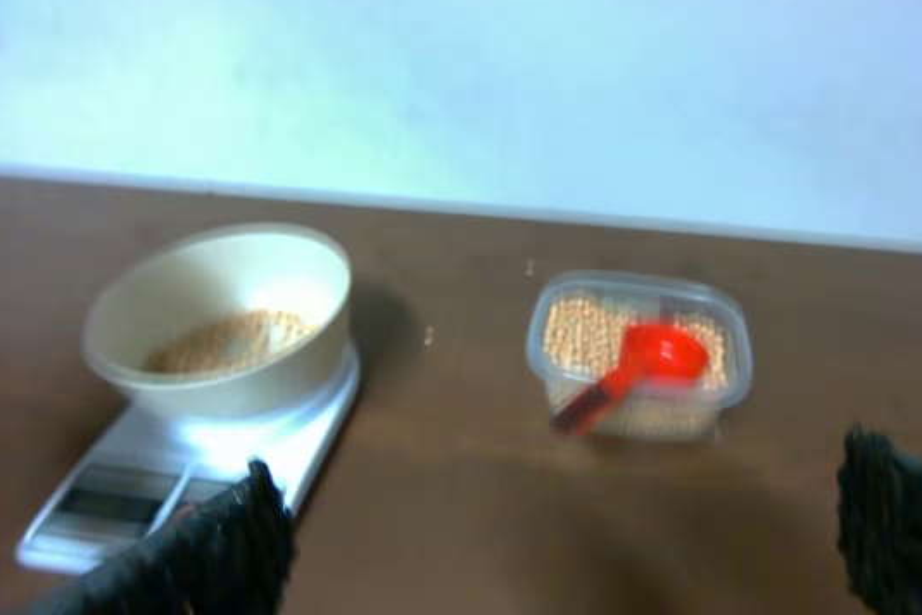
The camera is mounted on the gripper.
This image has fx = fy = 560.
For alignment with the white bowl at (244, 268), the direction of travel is left.
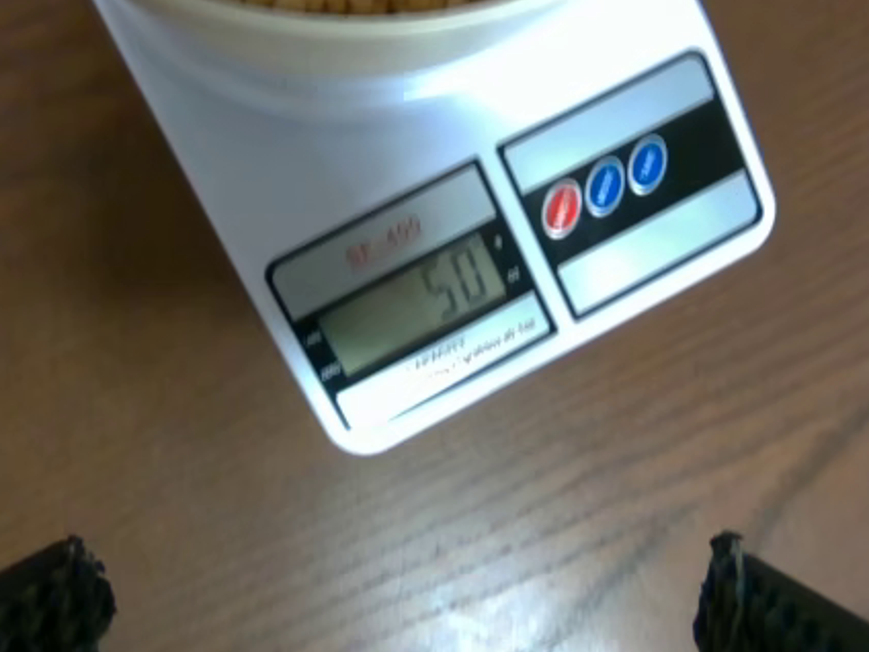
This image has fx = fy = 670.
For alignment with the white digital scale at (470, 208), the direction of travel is right.
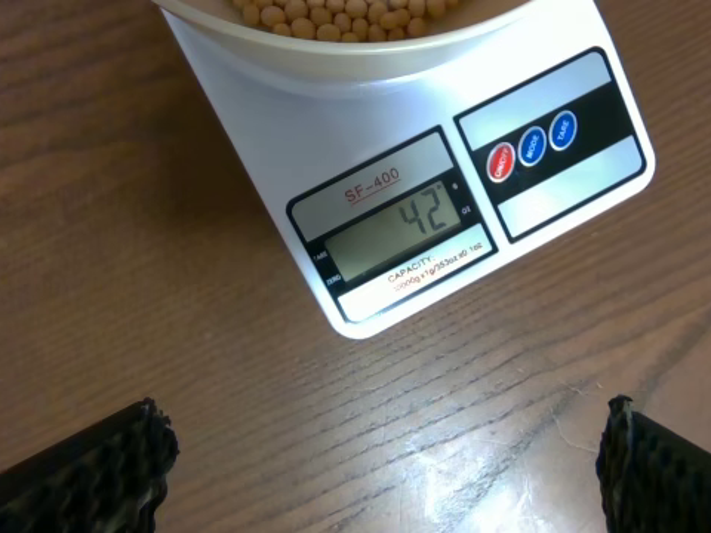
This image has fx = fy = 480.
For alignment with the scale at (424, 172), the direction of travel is right.
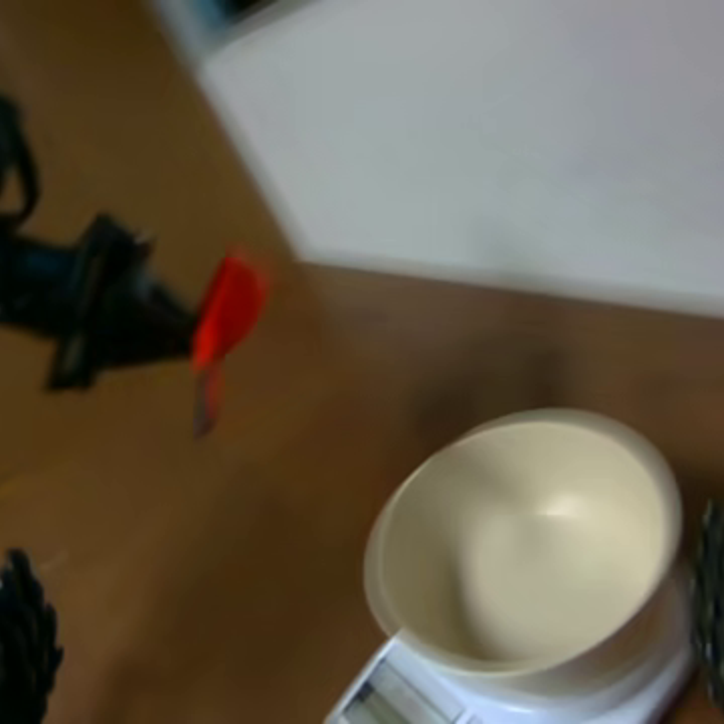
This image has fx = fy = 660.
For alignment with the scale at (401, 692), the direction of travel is right.
